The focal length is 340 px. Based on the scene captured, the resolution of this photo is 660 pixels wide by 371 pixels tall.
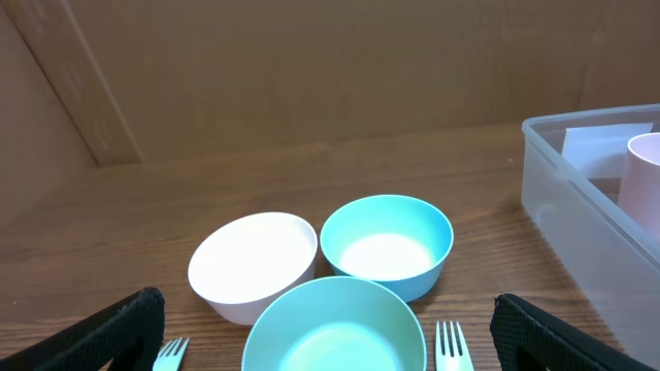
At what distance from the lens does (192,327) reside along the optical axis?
303mm

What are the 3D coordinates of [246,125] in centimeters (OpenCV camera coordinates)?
(-15.1, -11.1, 60.3)

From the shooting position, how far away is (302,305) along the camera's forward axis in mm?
263

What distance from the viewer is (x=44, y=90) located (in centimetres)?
57.9

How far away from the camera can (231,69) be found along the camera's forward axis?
0.552 metres

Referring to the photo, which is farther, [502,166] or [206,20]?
[206,20]

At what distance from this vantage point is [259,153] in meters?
0.619

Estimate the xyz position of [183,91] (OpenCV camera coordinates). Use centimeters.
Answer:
(-25.5, -16.5, 57.5)

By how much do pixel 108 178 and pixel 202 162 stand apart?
0.583ft

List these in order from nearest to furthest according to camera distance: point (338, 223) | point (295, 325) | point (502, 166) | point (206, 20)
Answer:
1. point (295, 325)
2. point (338, 223)
3. point (502, 166)
4. point (206, 20)

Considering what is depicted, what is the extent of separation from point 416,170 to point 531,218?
166 mm

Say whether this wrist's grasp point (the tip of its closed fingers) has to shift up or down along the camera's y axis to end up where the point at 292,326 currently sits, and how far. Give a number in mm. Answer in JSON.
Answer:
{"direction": "down", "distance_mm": 75}

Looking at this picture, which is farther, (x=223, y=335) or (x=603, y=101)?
(x=603, y=101)

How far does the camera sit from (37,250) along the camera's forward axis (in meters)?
0.447

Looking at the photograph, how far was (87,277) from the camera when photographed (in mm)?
385

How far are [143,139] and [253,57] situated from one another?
272mm

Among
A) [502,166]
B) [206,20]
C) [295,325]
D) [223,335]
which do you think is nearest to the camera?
[295,325]

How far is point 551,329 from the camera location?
0.235ft

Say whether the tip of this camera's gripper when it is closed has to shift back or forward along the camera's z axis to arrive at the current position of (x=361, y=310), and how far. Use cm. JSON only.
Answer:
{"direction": "forward", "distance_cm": 17.1}

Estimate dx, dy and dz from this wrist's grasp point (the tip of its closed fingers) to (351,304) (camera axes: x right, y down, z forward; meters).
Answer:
(0.017, 0.061, 0.173)

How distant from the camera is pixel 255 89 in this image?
56.8cm

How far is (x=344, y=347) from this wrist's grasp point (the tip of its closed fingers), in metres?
0.189

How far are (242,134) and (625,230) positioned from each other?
54.7 centimetres

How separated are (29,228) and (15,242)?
0.114 ft

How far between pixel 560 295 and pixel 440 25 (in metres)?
0.406

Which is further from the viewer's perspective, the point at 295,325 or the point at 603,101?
the point at 603,101

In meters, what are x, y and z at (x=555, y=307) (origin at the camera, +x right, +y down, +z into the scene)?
(0.182, 0.098, 0.268)
